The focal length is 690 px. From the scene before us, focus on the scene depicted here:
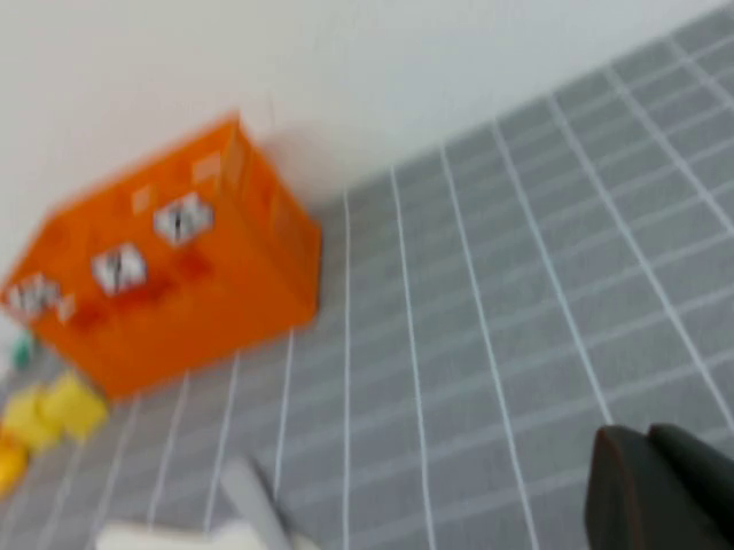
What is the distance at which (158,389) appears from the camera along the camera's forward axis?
57.8 centimetres

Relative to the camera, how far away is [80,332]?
0.535 metres

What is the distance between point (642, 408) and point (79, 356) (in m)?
0.417

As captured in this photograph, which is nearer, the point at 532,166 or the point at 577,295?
the point at 577,295

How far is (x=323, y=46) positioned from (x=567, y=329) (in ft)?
1.073

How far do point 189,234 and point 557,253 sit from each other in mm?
249

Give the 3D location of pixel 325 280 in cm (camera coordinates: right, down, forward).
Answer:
(-3.3, -0.8, 57.8)

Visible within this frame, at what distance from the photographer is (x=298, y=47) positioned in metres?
0.590

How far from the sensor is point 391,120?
0.635 m

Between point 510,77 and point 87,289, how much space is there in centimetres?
39.2

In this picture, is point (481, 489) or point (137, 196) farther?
point (137, 196)

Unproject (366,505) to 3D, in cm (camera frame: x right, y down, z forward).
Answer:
(0.1, 12.1, 39.2)

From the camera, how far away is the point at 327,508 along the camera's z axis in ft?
1.326

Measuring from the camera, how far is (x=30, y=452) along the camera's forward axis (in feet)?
1.960

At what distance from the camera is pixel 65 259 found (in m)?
0.596

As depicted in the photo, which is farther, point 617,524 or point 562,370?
point 562,370

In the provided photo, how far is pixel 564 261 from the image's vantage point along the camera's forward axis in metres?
0.457

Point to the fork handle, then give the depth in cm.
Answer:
[254,499], 43.1 cm
